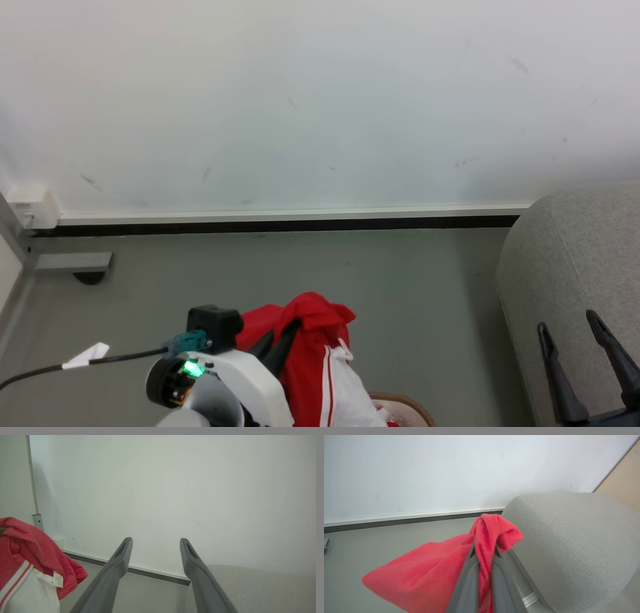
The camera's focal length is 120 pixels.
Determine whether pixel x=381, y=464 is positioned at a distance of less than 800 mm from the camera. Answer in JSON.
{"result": true}
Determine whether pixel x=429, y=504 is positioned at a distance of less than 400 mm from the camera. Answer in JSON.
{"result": false}
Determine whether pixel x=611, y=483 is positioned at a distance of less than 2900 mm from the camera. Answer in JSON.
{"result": true}
